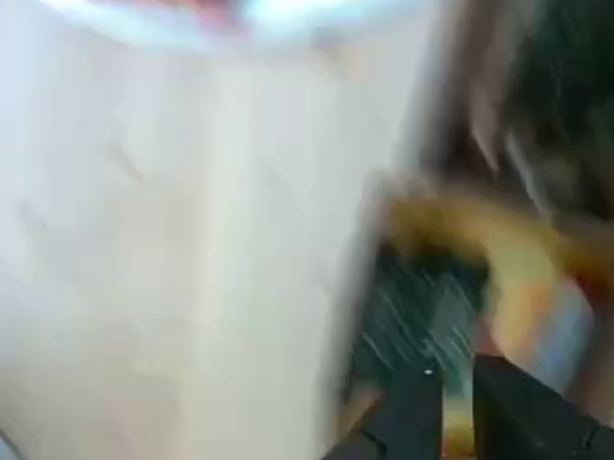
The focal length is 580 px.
Need to know how much deeper pixel (54,45) is than pixel (489,102). (in mm) Tell me briefly.
67mm farther.
Need to know how much deeper pixel (25,203) is than pixel (357,76). (in mm) Tell me briefly.
51mm farther.
How far back from the lens is pixel (251,385) (mm)? Tell me briefly.
232mm.
I'm wondering how far the dark striped label at (417,315) is from pixel (251,385). (in mm) Tell me briefly.
That's roughly 75mm.
How far apart are pixel (489,102) and pixel (357,76) in real space, point to point (mm)? Tell me briefly.
My estimate is 50mm.
